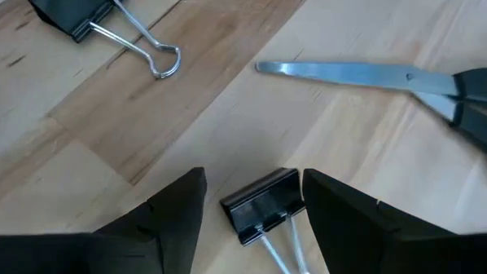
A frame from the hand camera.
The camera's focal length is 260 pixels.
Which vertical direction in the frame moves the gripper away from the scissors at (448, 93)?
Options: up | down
down
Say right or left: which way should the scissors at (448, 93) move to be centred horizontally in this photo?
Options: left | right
left
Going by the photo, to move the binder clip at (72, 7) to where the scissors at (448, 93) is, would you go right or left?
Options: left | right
right
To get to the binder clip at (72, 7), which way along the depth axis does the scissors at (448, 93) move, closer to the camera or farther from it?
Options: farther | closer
closer
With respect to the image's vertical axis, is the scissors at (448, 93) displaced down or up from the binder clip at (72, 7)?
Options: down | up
down
